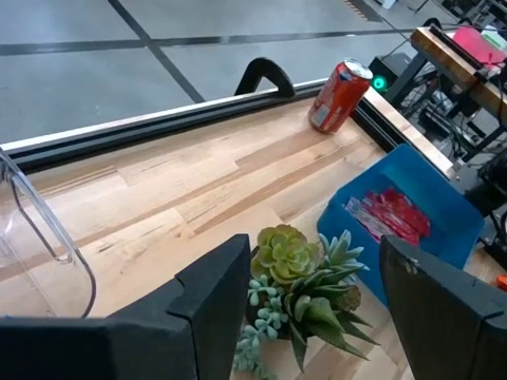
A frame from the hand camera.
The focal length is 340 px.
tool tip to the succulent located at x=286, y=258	0.213 m
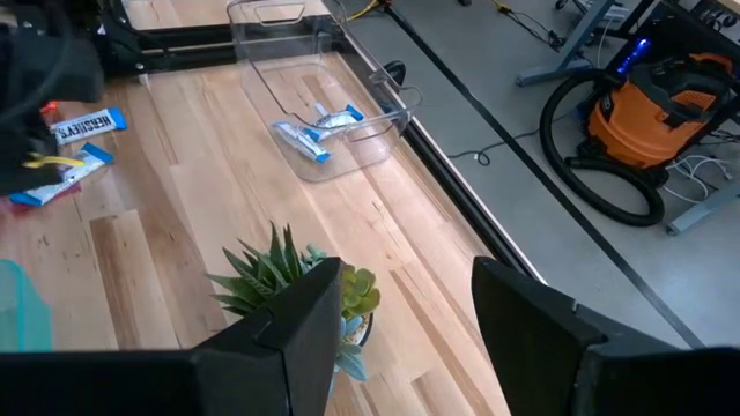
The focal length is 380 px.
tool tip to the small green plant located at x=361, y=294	0.225 m
